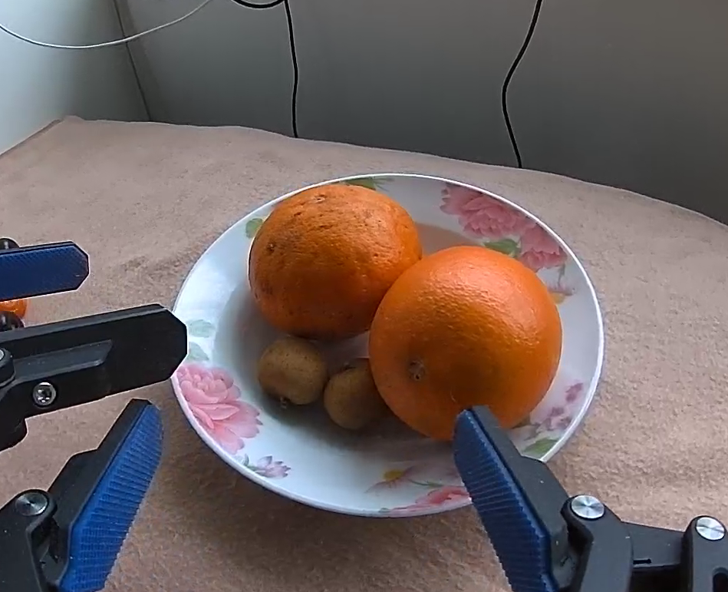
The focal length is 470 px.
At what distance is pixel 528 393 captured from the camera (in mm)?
131

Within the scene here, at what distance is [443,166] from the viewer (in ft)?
1.02

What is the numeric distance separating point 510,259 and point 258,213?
5.28 inches

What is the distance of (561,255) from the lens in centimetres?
20.1

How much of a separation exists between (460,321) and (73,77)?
57.0 cm

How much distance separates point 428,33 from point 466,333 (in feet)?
1.17

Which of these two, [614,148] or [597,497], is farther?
[614,148]

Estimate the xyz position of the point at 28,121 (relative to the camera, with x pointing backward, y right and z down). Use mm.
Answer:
(-415, -379, -202)

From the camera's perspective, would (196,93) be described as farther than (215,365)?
Yes

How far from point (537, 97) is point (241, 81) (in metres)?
0.32

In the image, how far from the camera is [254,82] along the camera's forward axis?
1.584 feet

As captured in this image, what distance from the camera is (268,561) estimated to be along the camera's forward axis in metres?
0.14

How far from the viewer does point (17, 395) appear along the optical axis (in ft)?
0.23

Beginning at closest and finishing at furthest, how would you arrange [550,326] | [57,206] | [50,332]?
[50,332], [550,326], [57,206]

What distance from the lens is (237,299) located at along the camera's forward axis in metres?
0.21

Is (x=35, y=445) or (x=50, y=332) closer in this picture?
(x=50, y=332)

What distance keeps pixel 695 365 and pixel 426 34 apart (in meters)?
0.35

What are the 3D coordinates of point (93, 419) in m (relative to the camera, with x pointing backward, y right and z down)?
(-0.182, -0.120, 0.057)

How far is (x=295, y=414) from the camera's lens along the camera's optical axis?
0.567 ft

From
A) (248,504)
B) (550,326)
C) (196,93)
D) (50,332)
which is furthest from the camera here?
(196,93)

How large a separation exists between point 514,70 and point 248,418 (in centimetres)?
37.1

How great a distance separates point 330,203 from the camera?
18.0 centimetres

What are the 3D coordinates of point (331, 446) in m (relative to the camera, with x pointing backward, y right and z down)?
(-0.162, -0.011, 0.053)
